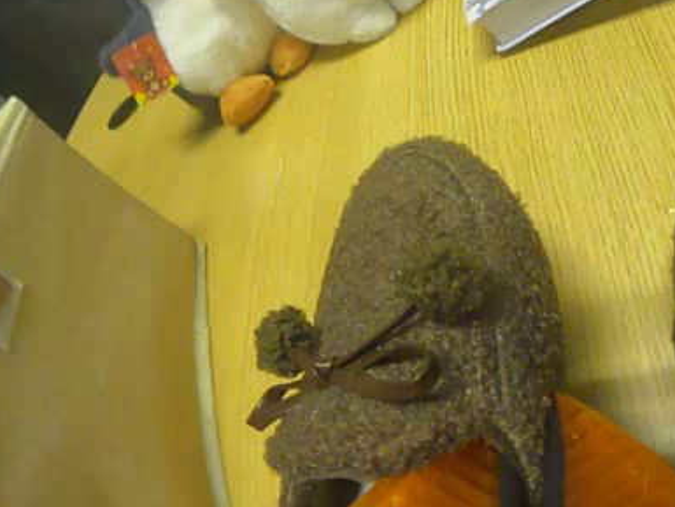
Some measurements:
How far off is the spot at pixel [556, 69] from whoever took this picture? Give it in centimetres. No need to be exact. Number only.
30
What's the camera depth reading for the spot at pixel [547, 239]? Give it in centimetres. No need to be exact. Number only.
25
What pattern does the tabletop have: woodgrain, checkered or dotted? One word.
Woodgrain
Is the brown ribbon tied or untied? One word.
Tied
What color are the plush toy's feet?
Orange
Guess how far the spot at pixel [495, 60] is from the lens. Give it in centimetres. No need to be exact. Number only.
33
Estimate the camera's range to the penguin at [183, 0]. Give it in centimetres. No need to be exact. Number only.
38
